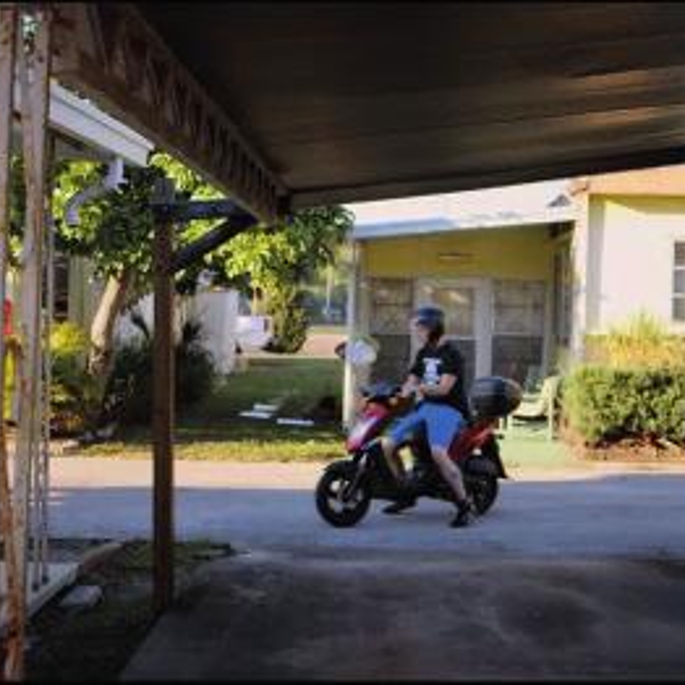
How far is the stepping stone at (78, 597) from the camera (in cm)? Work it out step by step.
Edge pixels: (61, 599), (101, 596)
Physical size ≈ 23.1 cm
Size in the image = √((101 - 61)² + (599 - 596)²) = 40 px
Focal length ≈ 1390 px
Distance = focal length · physical size / size in the image = 1390 · 23.1 / 40 = 802.7 cm
